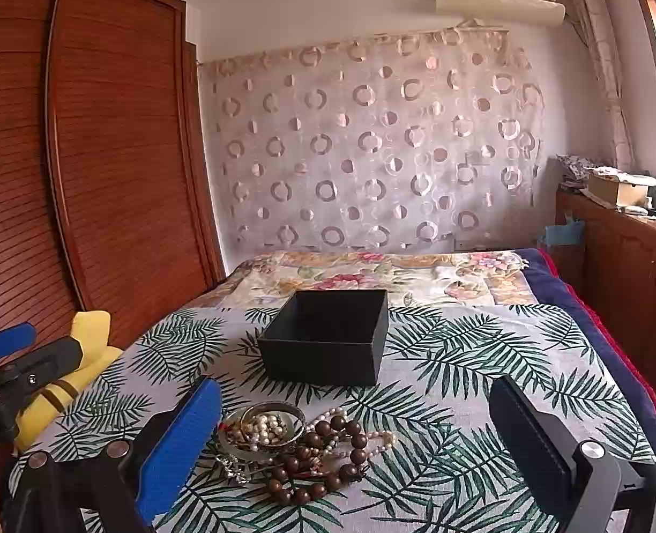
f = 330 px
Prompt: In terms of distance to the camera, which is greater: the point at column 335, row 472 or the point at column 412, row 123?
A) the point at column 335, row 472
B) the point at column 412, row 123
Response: B

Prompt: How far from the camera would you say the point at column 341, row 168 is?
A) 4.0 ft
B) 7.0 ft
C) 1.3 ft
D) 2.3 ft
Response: B

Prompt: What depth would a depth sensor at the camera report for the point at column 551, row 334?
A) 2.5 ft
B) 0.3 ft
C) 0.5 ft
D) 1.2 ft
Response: D

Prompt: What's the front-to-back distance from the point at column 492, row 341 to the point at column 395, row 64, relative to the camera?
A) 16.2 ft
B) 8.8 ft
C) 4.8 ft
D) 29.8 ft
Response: C

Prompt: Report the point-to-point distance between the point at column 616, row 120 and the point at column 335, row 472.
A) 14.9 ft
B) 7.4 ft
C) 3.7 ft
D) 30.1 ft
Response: B

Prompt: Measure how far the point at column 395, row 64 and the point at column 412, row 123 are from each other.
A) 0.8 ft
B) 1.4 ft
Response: B

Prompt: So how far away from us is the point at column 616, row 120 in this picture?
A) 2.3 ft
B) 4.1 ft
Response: B

